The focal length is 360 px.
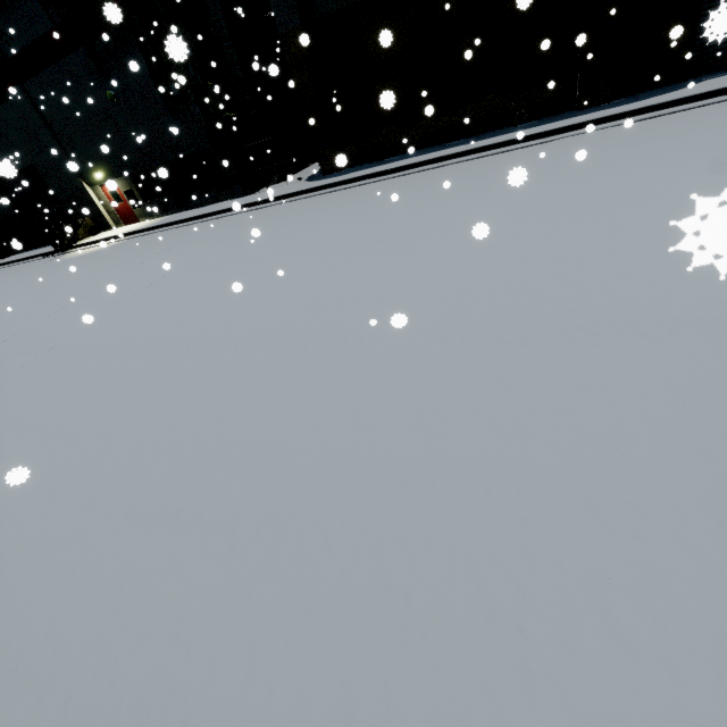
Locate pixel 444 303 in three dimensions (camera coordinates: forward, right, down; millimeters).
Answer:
(4945, 1105, -811)

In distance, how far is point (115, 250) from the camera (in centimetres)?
1727

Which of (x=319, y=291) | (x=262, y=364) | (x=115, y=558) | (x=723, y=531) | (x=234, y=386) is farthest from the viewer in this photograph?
(x=319, y=291)

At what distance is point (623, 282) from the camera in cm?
424

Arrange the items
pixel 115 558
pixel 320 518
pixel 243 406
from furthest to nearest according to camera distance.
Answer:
pixel 243 406 > pixel 115 558 > pixel 320 518

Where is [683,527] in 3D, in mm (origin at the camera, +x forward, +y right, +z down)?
(2131, 1874, 962)

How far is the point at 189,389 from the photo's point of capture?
16.2 feet

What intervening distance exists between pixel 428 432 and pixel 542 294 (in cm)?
250

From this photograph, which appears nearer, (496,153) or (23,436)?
(23,436)

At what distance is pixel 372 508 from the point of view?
2.78 meters

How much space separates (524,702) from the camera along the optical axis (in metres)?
1.74

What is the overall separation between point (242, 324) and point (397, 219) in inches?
187

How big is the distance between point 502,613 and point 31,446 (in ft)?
19.6

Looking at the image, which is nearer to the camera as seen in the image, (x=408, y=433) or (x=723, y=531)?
(x=723, y=531)

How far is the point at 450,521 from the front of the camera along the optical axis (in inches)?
99.7

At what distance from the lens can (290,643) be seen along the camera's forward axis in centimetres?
220

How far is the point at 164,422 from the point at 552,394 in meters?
4.34

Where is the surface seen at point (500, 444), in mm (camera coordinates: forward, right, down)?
(2922, 1100, 653)

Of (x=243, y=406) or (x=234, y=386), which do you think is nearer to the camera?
(x=243, y=406)

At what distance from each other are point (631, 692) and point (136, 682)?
8.99ft

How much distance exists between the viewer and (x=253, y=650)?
2.22 metres

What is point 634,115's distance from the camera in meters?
10.3

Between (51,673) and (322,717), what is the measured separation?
1.97 meters
